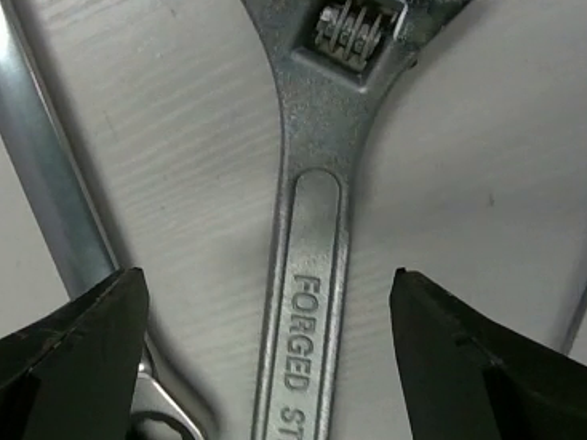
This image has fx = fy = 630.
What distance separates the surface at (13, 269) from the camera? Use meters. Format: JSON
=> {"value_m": 0.194}
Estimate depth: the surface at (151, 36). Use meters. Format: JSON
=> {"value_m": 0.164}
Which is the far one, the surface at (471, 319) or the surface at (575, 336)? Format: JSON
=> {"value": "surface at (575, 336)"}
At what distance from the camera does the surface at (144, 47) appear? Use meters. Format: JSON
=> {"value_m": 0.165}
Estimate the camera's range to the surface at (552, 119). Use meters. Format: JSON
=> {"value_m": 0.157}
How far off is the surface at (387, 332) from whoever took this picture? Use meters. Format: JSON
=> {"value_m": 0.183}
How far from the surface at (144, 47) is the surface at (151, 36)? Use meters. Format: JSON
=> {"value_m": 0.004}
